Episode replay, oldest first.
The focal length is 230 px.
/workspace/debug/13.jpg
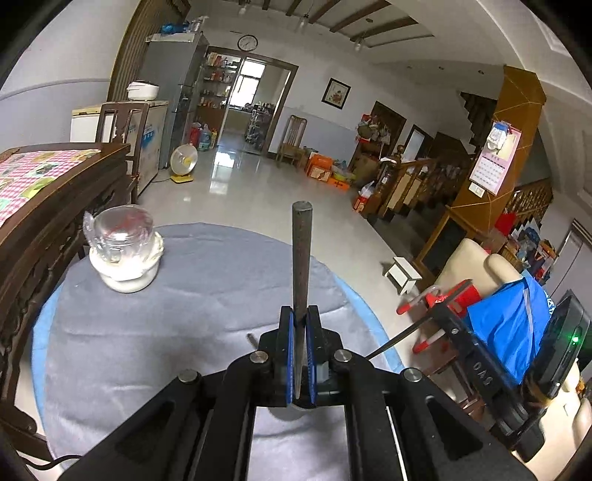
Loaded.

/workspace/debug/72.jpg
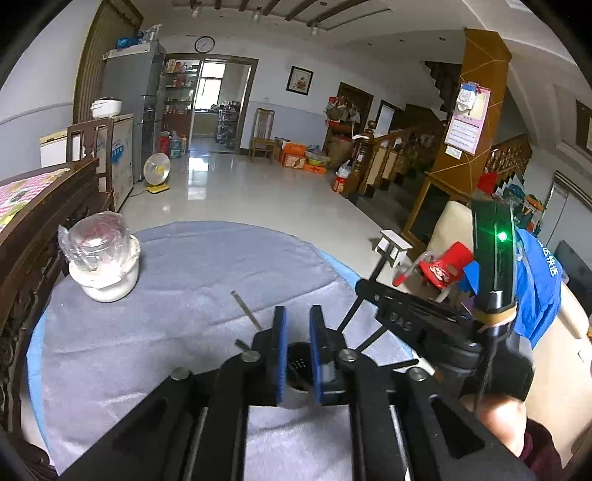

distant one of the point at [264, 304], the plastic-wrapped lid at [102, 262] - The point at [264, 304].
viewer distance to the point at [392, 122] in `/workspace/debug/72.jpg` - 449 centimetres.
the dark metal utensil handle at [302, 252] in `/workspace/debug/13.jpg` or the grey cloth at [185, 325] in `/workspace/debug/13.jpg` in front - The dark metal utensil handle.
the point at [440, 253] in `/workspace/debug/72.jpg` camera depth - 157 centimetres.
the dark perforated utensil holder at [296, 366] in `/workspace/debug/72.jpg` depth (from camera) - 28 centimetres.
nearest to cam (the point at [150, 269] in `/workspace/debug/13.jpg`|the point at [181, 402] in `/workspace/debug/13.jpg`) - The point at [181, 402] in `/workspace/debug/13.jpg`.
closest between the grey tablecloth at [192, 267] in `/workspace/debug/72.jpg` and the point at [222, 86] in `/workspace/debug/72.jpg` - The grey tablecloth at [192, 267] in `/workspace/debug/72.jpg`.
